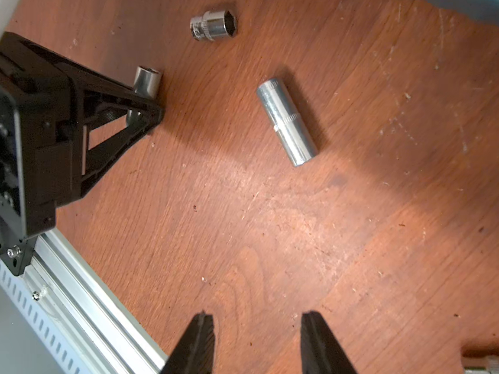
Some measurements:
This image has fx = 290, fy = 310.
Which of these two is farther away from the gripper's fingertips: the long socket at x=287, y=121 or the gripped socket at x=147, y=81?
gripped socket

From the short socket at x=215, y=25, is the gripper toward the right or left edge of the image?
right

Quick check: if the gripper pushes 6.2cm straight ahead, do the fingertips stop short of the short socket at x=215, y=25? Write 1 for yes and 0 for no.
1

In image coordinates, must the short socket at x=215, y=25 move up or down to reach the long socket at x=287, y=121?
down

